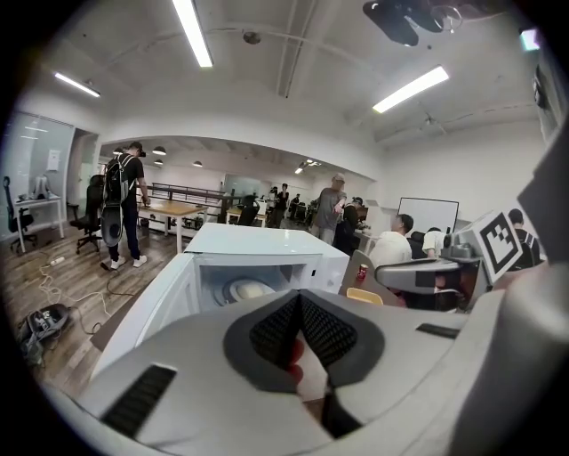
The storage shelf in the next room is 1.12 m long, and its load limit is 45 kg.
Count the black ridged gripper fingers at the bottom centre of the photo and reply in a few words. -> Two gripper fingers
Estimate the camera's range to the point at (347, 163). Give it in feet. Return JSON. -> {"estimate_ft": 7.8}
Need to know if the point located at (364, 297) is further from the camera than the white round dish located at (244, 289). Return JSON. -> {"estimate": true}
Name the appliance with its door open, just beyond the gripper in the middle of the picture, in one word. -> Microwave
At what distance from the camera does the point at (212, 279) appear (feet)? Return JSON. -> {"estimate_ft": 1.4}
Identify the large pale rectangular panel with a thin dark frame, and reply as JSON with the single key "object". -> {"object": "whiteboard"}
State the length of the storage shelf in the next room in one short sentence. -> The storage shelf is 1.12 m long.
